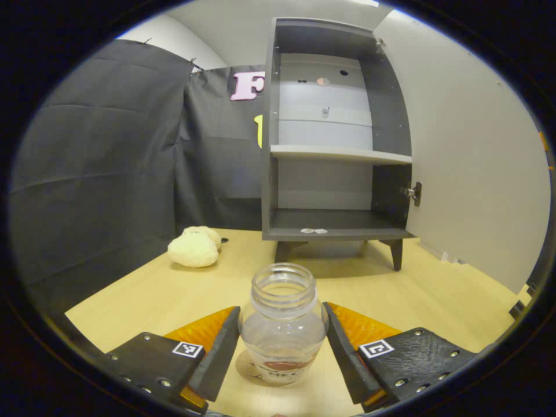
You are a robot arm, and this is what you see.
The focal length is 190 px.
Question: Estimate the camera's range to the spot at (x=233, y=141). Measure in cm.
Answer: 106.4 cm

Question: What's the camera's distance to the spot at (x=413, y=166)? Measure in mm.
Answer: 348 mm

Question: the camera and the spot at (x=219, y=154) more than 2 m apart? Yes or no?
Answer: no

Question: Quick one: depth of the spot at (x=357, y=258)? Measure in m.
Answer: 0.543 m

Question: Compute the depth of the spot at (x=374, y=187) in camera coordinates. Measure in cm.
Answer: 60.2 cm

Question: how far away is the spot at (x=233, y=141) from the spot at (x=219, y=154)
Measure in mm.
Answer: 129 mm

